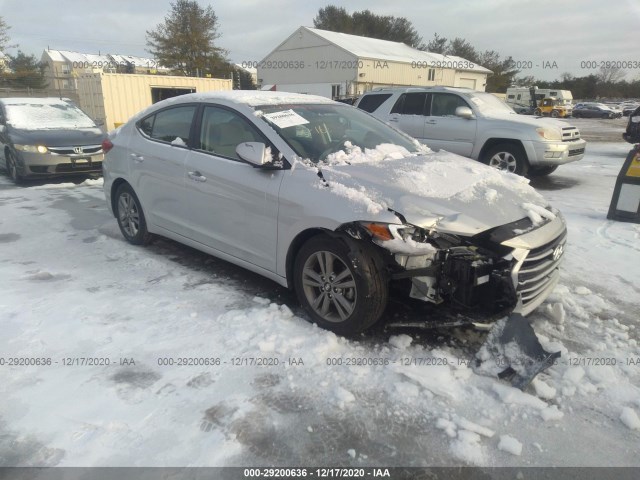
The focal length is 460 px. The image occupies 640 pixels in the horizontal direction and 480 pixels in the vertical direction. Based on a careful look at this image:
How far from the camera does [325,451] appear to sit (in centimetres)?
231

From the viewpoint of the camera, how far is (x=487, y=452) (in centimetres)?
229

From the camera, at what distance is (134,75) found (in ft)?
55.2

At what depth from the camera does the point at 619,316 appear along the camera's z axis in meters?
3.64

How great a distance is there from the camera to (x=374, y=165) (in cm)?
361

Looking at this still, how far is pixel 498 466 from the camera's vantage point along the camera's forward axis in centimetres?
222

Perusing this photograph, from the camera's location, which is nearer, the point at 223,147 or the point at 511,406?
the point at 511,406

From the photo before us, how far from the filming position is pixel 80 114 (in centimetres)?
1034

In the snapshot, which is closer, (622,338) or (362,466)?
(362,466)

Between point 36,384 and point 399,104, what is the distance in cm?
855

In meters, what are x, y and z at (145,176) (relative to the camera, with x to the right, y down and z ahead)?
(-1.81, -0.66, 4.74)

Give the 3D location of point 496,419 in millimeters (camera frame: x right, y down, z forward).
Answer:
(964, 981, 2498)

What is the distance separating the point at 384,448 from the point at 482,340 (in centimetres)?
131

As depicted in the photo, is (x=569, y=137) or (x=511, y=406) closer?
(x=511, y=406)

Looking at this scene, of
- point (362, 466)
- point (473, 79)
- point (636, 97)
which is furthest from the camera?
point (636, 97)

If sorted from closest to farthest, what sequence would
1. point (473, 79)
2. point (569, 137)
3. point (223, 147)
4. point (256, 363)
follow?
1. point (256, 363)
2. point (223, 147)
3. point (569, 137)
4. point (473, 79)

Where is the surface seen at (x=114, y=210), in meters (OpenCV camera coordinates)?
(-2.46, -0.35, 5.46)

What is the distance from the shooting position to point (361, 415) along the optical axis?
2.54 m

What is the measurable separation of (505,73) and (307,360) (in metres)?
66.8

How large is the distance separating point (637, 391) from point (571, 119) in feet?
140

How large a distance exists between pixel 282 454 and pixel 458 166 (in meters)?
2.70

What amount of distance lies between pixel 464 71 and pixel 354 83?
42.3 ft

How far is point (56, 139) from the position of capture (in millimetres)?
8789
